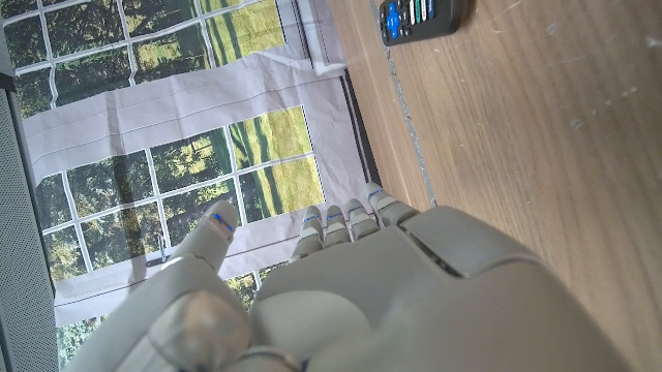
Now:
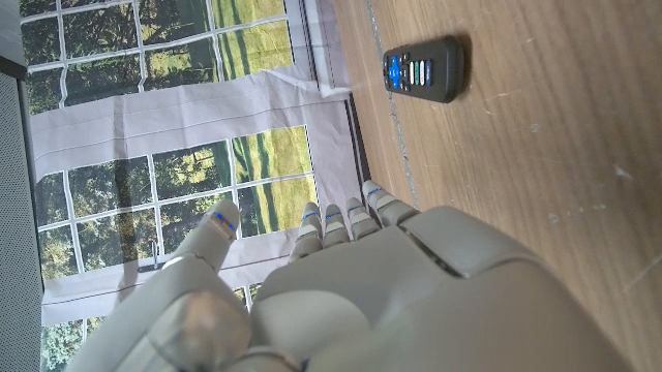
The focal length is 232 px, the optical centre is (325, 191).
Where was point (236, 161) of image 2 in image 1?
[235, 147]
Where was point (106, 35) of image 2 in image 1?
[91, 30]
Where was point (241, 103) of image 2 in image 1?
[235, 88]
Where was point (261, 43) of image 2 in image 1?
[250, 25]
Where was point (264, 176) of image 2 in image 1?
[264, 160]
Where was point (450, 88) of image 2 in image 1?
[455, 13]
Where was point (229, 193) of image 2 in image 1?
[230, 180]
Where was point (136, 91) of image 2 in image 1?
[127, 85]
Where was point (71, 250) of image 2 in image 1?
[78, 250]
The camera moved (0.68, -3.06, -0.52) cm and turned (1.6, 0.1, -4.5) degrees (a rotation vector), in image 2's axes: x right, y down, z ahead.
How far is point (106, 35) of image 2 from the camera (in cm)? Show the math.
In image 1: (91, 30)
Lens distortion: small, but non-square pixels can throw off triangulation
Depth by eye ~ 60.2 cm
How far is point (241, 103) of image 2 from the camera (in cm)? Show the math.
In image 1: (235, 88)
Lens distortion: small, but non-square pixels can throw off triangulation
Depth by eye ~ 58.1 cm
